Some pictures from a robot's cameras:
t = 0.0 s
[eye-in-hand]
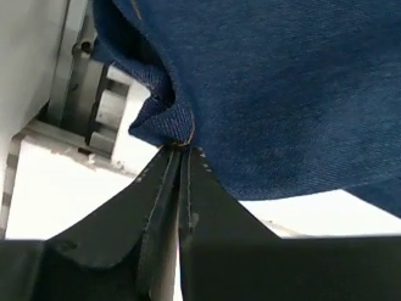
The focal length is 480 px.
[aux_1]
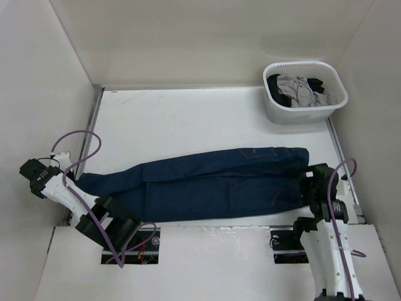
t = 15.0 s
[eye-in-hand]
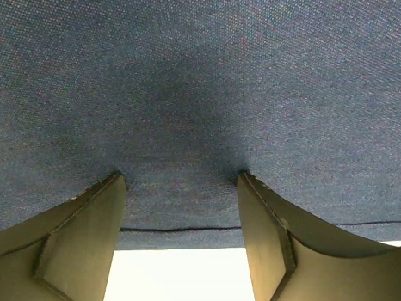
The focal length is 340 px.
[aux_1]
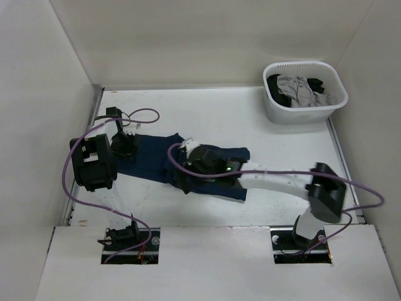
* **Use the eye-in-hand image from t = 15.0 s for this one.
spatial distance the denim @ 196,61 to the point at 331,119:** 6 centimeters
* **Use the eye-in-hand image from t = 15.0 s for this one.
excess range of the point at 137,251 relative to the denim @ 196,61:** 7 centimeters
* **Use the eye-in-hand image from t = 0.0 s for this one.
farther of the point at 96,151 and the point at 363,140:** The point at 96,151
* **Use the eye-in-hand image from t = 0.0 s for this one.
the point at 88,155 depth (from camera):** 28 centimeters
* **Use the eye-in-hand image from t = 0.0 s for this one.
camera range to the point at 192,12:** 19 centimeters
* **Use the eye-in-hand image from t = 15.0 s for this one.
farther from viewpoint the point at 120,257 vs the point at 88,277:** The point at 120,257
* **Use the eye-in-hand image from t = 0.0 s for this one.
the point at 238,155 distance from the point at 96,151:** 13 centimeters
